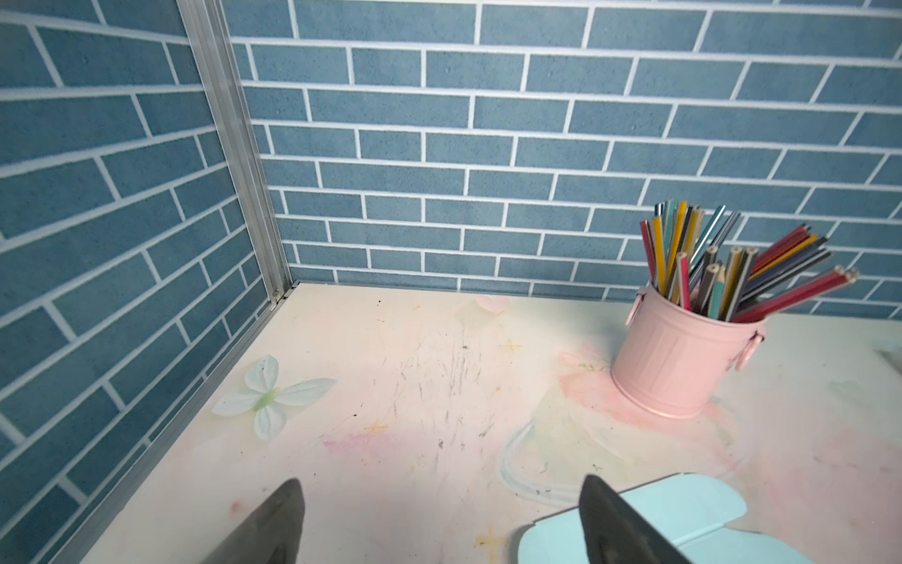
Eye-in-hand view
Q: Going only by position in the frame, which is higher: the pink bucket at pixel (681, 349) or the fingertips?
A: The pink bucket at pixel (681, 349).
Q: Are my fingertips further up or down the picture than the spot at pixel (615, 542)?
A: Up.
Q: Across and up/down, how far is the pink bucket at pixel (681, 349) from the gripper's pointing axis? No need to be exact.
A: 0.23 m to the right, 0.08 m down.
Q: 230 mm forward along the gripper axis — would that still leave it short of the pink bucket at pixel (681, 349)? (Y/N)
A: N.
